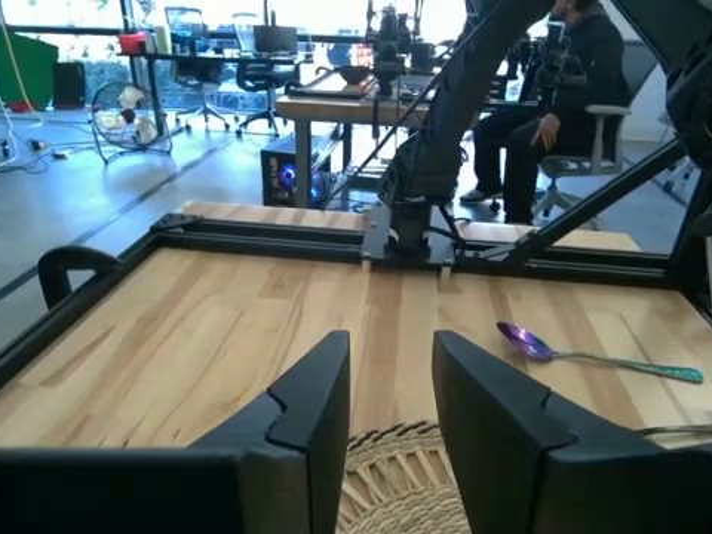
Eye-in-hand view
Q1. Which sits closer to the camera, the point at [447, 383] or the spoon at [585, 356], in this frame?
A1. The point at [447, 383]

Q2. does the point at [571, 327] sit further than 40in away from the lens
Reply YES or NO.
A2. NO

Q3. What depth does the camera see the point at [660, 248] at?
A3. 268.6cm

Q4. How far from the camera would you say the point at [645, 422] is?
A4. 42.7cm

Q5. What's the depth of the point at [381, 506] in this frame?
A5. 34.1cm

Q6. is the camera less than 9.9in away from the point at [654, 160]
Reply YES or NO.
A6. NO

